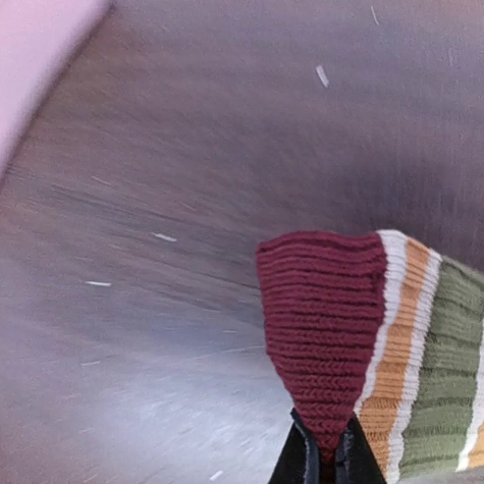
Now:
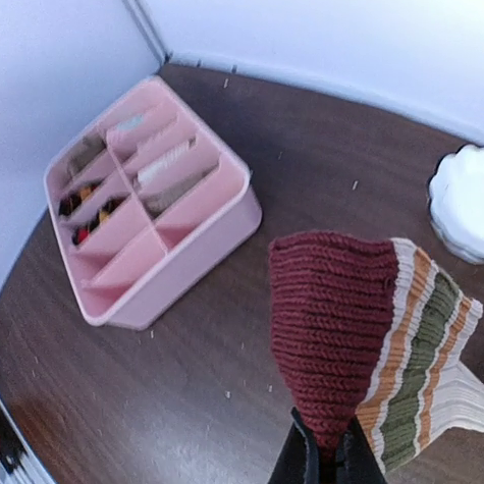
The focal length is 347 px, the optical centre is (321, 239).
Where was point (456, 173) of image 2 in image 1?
out of view
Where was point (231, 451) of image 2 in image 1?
[154, 392]
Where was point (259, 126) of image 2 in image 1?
out of view
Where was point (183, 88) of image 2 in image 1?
out of view
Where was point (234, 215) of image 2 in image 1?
out of view
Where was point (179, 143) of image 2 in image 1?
out of view
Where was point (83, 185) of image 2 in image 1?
out of view
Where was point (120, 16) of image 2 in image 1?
out of view
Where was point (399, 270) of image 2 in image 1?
moved
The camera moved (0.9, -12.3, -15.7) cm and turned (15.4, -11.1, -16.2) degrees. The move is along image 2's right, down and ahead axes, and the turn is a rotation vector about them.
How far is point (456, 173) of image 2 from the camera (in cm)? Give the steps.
In image 1: out of view, so can't triangulate
Estimated depth ~ 37.0 cm
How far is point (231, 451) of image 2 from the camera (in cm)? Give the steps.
In image 1: (154, 392)
Lens distortion: too large to triangulate
Estimated depth ~ 30.7 cm
